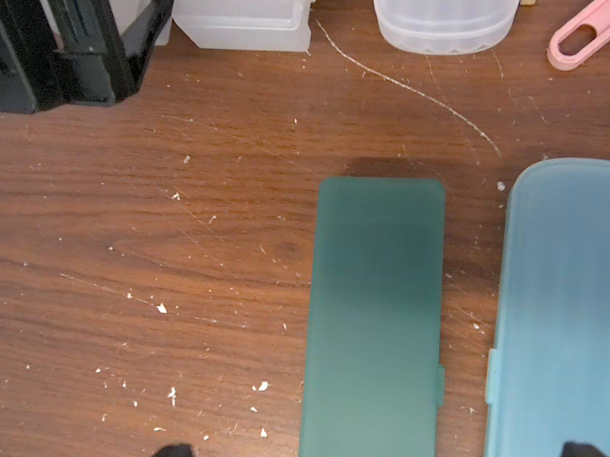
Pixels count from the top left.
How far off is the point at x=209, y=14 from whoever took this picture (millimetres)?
232 mm.
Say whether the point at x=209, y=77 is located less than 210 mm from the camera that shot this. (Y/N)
N.
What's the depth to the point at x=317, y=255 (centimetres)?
21.9 cm.
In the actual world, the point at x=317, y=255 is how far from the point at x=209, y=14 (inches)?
5.4 in.
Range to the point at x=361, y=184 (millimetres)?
220 mm.
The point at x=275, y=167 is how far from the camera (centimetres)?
26.2 cm.
